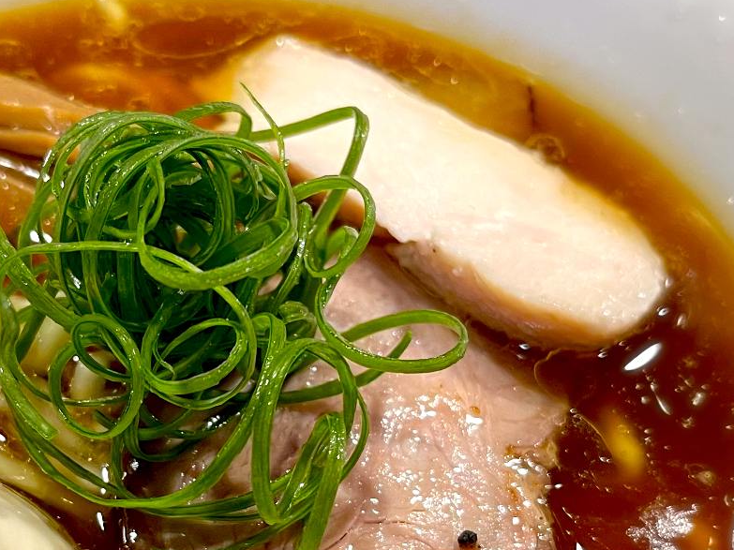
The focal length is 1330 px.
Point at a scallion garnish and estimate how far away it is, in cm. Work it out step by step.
Position in the image: (189, 313)
Edge pixels: (64, 137), (324, 527)
Span in the image = √((324 − 64)² + (527 − 137)²) = 469 px
Real span ≈ 5.8 cm
Depth = focal length × real span ÷ span in the image = 1330 × 5.8 ÷ 469 = 16.4 cm
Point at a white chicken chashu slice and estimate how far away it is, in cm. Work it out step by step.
Position in the image: (466, 203)
Edge pixels: (248, 54), (639, 321)
Span in the image = √((639 − 248)² + (321 − 54)²) = 473 px
Real span ≈ 6.7 cm
Depth = focal length × real span ÷ span in the image = 1330 × 6.7 ÷ 473 = 18.8 cm
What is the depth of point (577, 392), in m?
0.19
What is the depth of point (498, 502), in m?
0.18
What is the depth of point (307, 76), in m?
0.20
